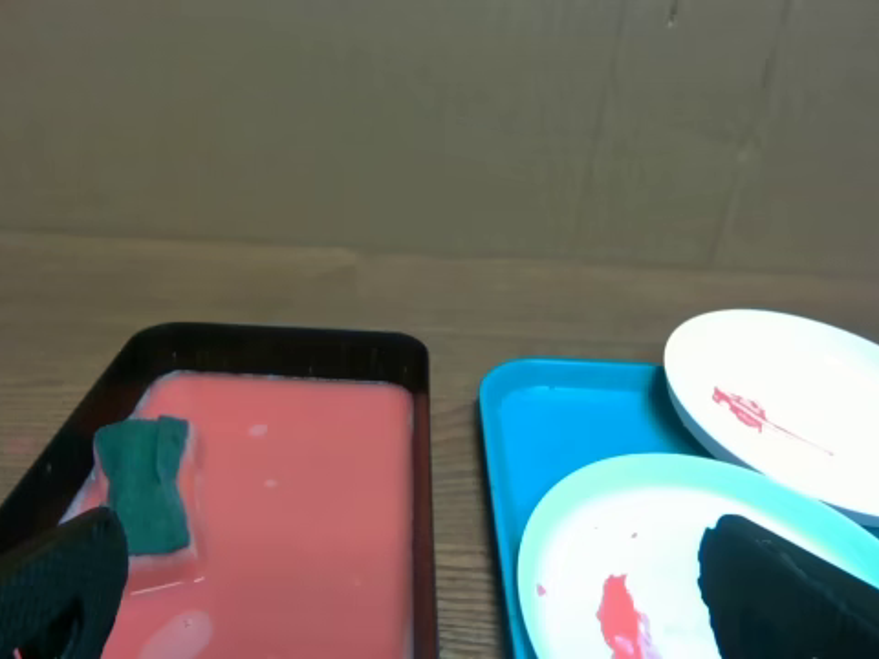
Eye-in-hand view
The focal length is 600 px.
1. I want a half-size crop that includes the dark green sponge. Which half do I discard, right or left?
right
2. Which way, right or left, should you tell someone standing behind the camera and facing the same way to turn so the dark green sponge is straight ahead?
left
